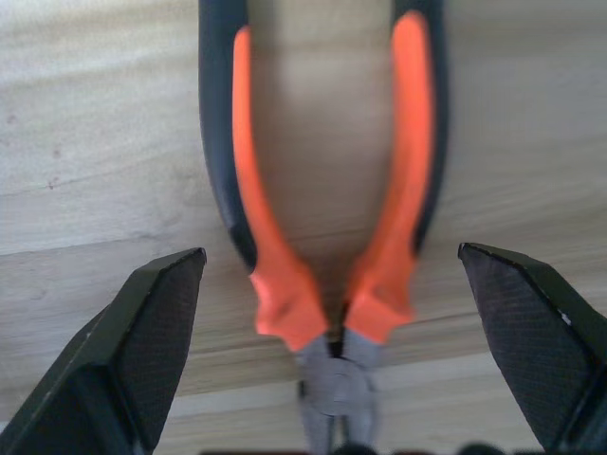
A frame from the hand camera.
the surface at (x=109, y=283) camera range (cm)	11.8
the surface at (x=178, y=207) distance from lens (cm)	11.1
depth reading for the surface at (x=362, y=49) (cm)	9.8
